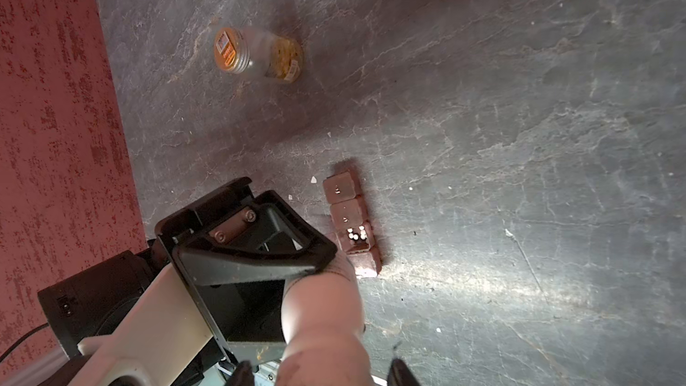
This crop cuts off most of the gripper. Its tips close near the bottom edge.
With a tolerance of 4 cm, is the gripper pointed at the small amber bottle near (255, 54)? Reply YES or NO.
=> NO
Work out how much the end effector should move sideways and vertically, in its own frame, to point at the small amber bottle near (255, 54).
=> left: 5.8 cm, up: 7.3 cm
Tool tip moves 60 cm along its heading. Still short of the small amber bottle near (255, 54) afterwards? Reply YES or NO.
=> NO
